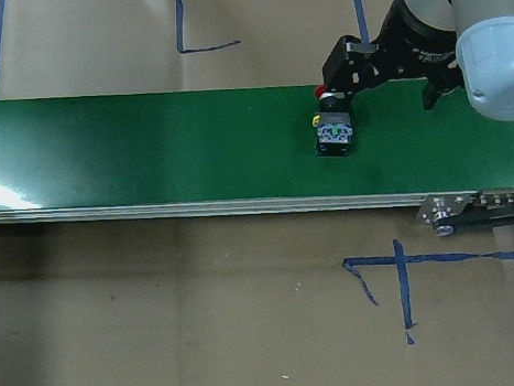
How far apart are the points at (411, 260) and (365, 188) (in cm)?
10.6
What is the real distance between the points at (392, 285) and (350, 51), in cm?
27.7
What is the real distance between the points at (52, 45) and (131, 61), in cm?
11.4
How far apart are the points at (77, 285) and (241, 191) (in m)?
0.214
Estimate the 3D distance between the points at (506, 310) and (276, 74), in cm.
40.4
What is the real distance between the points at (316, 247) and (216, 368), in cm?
18.7
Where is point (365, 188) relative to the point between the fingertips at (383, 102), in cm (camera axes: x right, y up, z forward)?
-1.4, -8.9, 2.0
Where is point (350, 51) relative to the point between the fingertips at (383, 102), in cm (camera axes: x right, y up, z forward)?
-5.9, 2.3, -10.2
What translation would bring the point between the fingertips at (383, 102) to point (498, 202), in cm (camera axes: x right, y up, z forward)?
13.0, -10.4, 2.1
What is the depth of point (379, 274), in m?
0.868
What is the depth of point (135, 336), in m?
0.854
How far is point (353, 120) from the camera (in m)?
0.861
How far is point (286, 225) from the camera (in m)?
0.902
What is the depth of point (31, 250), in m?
0.905
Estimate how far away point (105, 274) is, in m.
0.888
